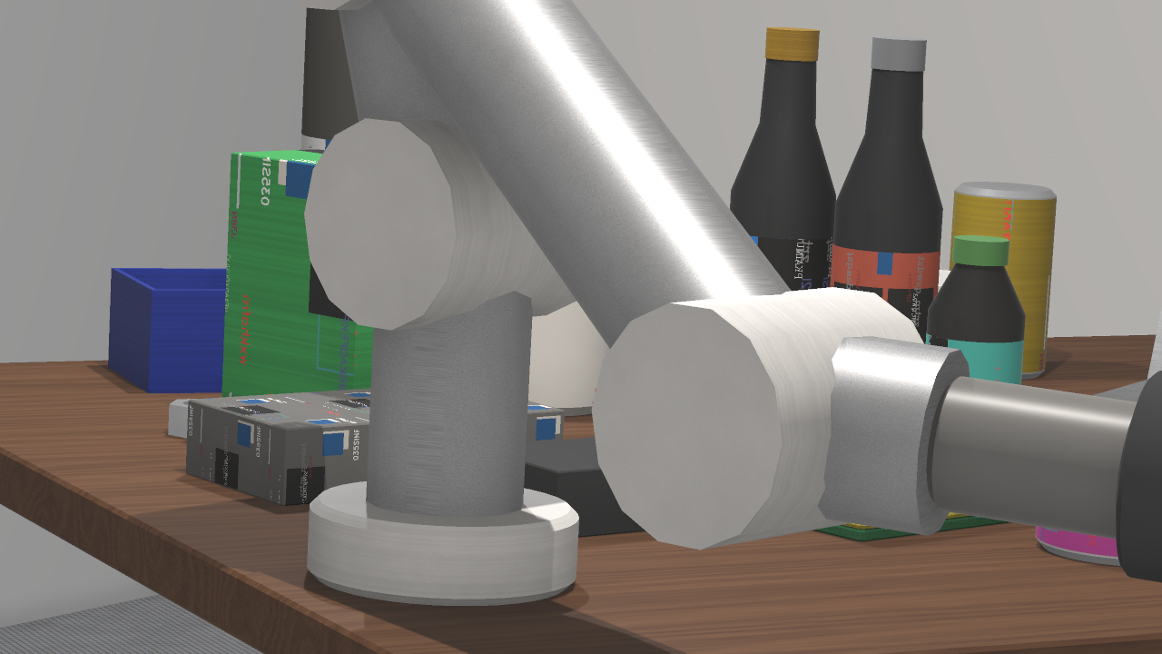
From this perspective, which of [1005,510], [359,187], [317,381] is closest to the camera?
[1005,510]

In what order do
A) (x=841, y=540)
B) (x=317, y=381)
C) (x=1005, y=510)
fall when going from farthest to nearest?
(x=317, y=381), (x=841, y=540), (x=1005, y=510)

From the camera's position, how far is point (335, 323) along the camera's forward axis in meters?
1.912

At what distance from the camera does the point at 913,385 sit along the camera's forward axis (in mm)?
1330

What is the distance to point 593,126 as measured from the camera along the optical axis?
56.99 inches

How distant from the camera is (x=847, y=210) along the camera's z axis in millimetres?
1991

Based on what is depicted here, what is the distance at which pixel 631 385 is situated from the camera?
4.456 ft

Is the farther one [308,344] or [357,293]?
[308,344]

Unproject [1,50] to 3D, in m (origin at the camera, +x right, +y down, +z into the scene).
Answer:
(-0.770, -0.367, 4.795)

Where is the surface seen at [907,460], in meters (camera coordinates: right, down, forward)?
(0.120, 0.049, 1.324)

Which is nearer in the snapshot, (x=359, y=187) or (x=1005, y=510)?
(x=1005, y=510)

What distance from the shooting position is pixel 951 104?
4.857m

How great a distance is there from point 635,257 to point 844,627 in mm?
243

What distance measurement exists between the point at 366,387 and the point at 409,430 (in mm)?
338

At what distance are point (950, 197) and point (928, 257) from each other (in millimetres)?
2898

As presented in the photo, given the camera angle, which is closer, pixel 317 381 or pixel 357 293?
pixel 357 293

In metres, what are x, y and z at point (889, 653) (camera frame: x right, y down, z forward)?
(0.129, 0.137, 1.516)

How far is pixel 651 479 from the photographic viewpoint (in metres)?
1.355

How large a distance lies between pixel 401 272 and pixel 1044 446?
1.144ft

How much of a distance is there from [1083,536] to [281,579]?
39.6cm

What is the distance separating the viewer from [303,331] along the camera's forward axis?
6.332 ft

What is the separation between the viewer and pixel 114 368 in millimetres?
2169

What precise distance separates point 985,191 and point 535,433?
1.818 feet
